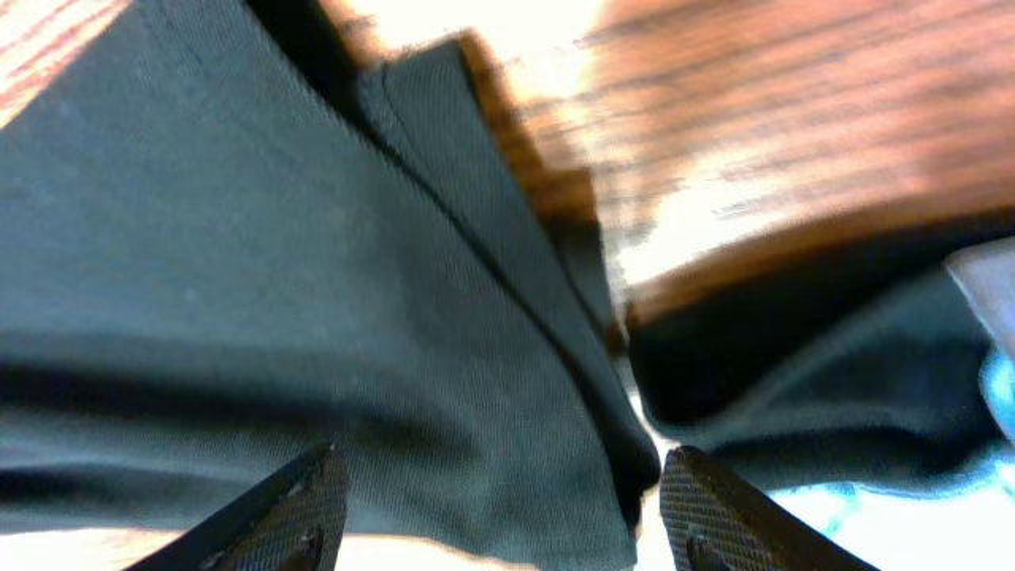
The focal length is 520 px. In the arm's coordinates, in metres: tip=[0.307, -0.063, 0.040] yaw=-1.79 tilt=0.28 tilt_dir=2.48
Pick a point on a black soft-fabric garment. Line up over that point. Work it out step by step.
Black soft-fabric garment: at (283, 283)
Where the gripper would land: (523, 322)
Offset right in the picture ≈ -0.062 m
Offset up in the picture ≈ 0.005 m
Picture right, in the arm's axes = (cos(yaw), sin(yaw)) = (cos(-1.79), sin(-1.79)) = (-0.217, -0.976)
Picture up, in the arm's axes = (-sin(yaw), cos(yaw)) = (0.976, -0.217)
Move = offset right × picture right + offset up × picture up = -0.062 × (-0.217, -0.976) + 0.005 × (0.976, -0.217) = (0.018, 0.059) m
New position = tip + move = (0.307, -0.063) + (0.018, 0.059) = (0.325, -0.004) m
Length of the move = √(0.018² + 0.059²) = 0.062 m
Lined up already (within 0.02 m)? 0.062 ≥ 0.02, so no
